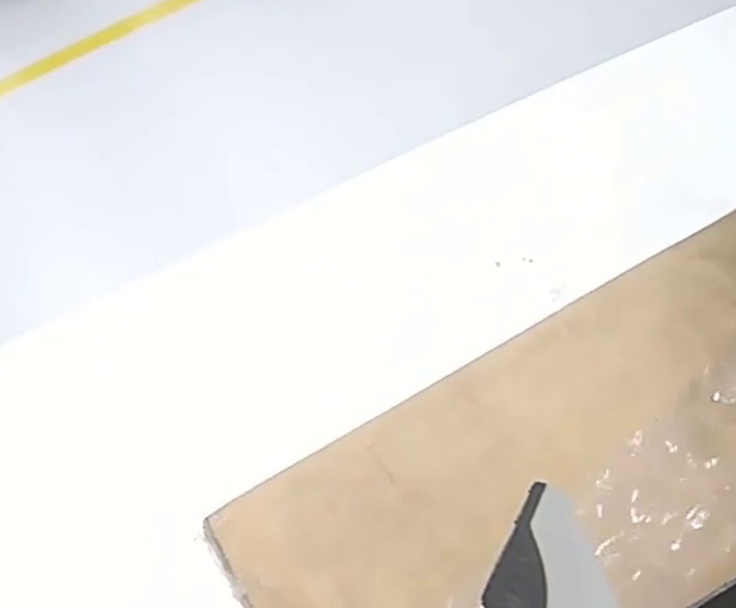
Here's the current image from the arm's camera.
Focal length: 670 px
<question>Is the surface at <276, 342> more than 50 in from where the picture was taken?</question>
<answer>No.</answer>
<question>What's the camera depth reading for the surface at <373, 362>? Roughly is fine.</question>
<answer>20 in.</answer>
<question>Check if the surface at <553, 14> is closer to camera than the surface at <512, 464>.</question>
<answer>No.</answer>
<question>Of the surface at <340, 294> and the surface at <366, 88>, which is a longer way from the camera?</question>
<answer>The surface at <366, 88>.</answer>
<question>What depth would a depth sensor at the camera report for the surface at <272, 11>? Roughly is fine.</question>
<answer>83 in.</answer>
